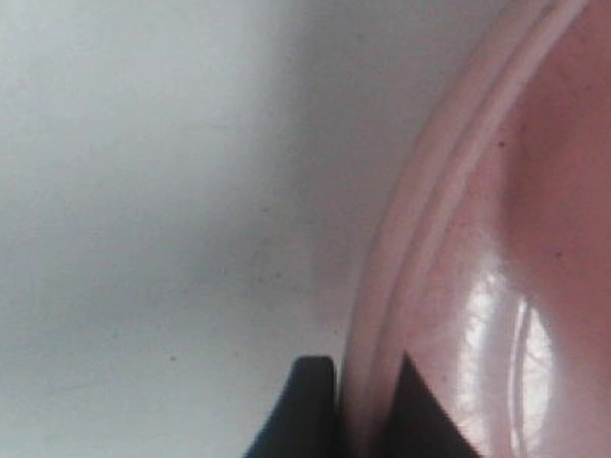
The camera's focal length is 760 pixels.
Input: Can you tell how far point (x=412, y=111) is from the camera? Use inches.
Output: 5.6 in.
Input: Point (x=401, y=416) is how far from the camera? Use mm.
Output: 97 mm.
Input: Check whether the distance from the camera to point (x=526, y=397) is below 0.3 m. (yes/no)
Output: Yes.
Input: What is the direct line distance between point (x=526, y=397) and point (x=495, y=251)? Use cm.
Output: 2.6 cm.
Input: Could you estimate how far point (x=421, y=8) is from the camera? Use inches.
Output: 5.3 in.
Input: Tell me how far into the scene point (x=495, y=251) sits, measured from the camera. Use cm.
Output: 11.6 cm.
